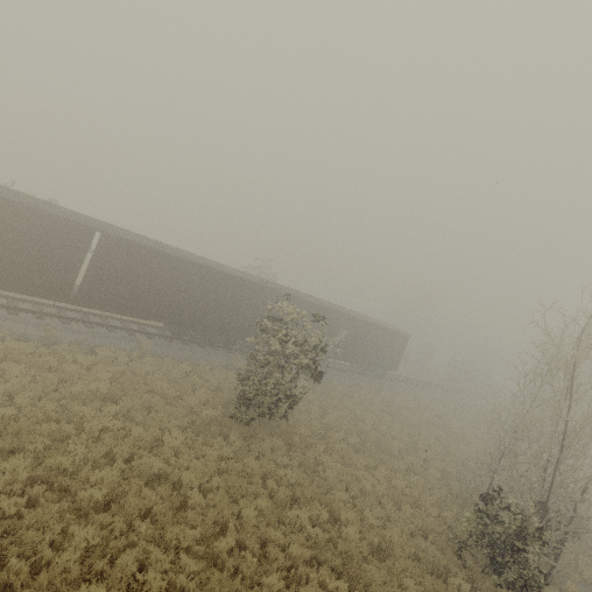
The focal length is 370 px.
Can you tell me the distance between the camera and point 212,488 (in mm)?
11503

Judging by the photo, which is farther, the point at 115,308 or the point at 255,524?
the point at 115,308

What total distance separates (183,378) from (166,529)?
1022 centimetres

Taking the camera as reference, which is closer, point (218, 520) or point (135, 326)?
point (218, 520)

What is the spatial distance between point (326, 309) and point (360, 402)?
6.69 meters

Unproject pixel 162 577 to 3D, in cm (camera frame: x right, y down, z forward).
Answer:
(-267, 562, 802)

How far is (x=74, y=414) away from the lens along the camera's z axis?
11.9 m

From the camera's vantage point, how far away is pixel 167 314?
20105mm

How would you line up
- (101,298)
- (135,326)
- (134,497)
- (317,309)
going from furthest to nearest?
(317,309) → (135,326) → (101,298) → (134,497)

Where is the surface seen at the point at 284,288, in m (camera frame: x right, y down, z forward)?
(-0.72, -0.55, 25.37)

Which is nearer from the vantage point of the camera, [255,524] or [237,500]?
[255,524]

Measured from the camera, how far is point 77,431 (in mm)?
11490

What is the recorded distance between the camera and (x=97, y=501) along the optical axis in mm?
9271

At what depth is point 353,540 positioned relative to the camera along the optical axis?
11.4m

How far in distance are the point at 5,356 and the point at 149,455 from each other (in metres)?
6.99

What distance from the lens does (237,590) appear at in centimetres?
854

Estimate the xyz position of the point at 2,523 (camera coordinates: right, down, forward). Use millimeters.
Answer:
(-5779, 4474, 7868)

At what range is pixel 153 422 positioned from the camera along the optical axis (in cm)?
1312

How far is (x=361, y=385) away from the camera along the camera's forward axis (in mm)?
30671

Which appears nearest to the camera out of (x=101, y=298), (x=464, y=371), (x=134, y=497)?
(x=134, y=497)
